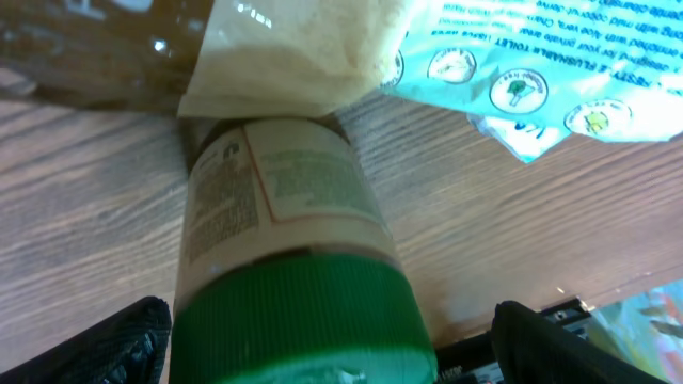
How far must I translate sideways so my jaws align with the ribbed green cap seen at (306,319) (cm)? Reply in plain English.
The arm's lateral step to align the jaws with the ribbed green cap seen at (306,319) is 0.6 centimetres left.

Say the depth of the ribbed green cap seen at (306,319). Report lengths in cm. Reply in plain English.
The picture puts the ribbed green cap seen at (306,319) at a depth of 6.8 centimetres.

